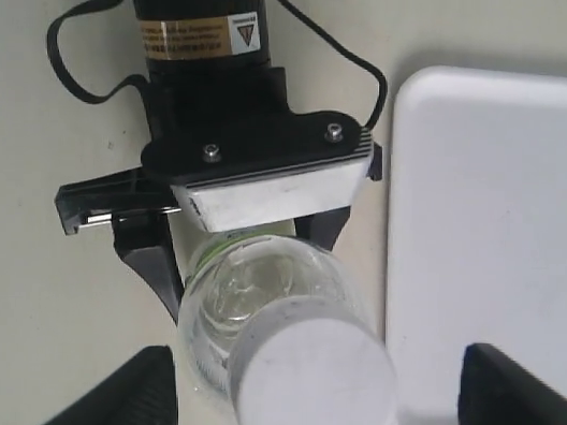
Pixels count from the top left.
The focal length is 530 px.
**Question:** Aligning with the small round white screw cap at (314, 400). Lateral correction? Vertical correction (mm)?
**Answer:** left: 2; down: 3

